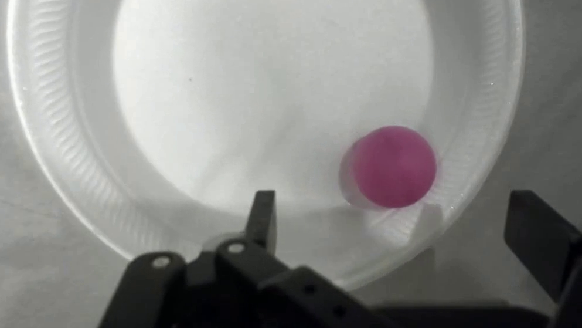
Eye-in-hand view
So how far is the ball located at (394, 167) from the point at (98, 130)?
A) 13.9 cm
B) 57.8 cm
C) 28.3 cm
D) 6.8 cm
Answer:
A
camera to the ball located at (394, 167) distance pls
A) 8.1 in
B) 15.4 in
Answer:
A
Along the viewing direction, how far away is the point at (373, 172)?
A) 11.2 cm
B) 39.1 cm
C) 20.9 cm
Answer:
C
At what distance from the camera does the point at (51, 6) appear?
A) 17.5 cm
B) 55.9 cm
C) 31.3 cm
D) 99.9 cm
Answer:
A
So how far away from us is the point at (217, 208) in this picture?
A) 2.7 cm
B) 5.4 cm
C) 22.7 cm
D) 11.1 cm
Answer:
C
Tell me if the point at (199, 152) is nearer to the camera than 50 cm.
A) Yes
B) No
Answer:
A
